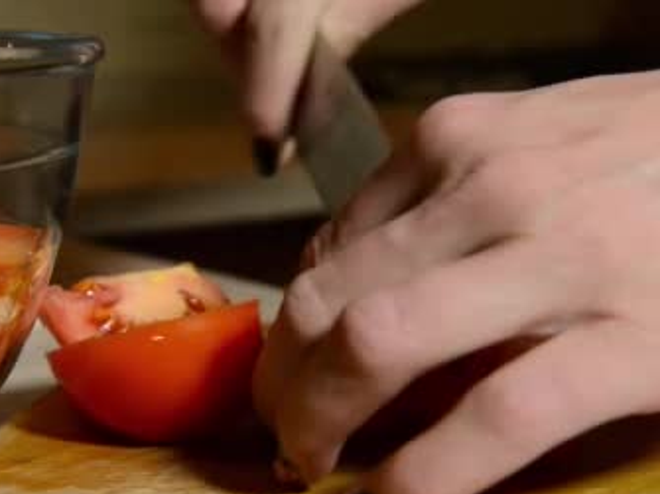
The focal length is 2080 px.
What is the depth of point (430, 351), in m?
0.452
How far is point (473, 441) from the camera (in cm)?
45.1
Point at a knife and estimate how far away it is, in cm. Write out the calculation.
Position in the image: (335, 128)
Endpoints: (322, 36), (345, 203)
Span in pixels = √((345 - 322)² + (203 - 36)²) = 169 px
Real span ≈ 4.8 cm
Depth = focal length · real span / span in pixels = 2080 · 4.8 / 169 = 59.1 cm
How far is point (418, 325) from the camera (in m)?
0.452
